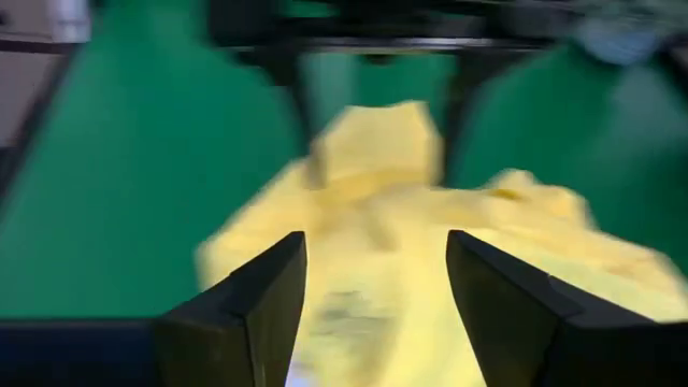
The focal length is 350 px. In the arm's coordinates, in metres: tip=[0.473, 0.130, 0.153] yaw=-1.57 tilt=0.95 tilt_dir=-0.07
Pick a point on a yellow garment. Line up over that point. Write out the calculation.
Yellow garment: pixel (383, 338)
Spot straight below the gripper: (345, 323)
Offset right in the image ≈ 0.019 m
Offset up in the image ≈ -0.008 m
Image right, in the arm's axes = (cos(yaw), sin(yaw)) = (cos(-1.57), sin(-1.57)) = (0.001, -1.000)
Image up, in the arm's axes = (-sin(yaw), cos(yaw)) = (1.000, 0.001)
Move = offset right × image right + offset up × image up = 0.019 × (0.001, -1.000) + (-0.008) × (1.000, 0.001) = (-0.008, -0.019) m
Target = tip + move = (0.473, 0.130) + (-0.008, -0.019) = (0.465, 0.111) m
Distance to move = √((-0.008)² + (-0.019)²) = 0.021 m
Lined up already (within 0.02 m)? 0.021 ≥ 0.02, so no
